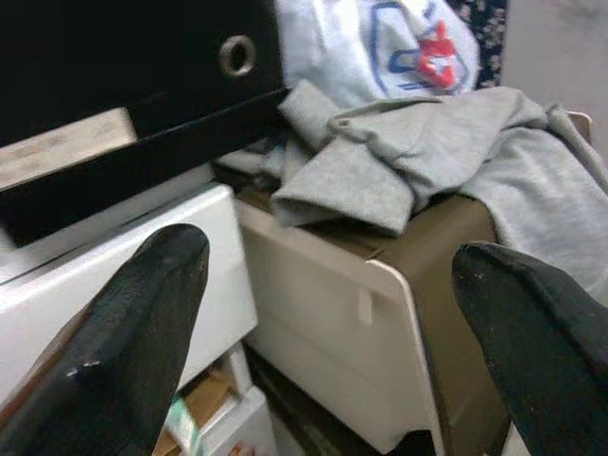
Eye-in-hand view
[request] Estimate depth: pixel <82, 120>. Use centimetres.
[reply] About 19.7 centimetres.
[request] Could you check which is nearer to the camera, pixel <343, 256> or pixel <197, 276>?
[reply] Pixel <197, 276>.
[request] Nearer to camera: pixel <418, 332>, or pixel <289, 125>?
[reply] Pixel <418, 332>.
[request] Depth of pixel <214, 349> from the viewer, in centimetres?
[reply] About 35.6 centimetres.
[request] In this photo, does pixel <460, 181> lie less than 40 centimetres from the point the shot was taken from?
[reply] Yes.
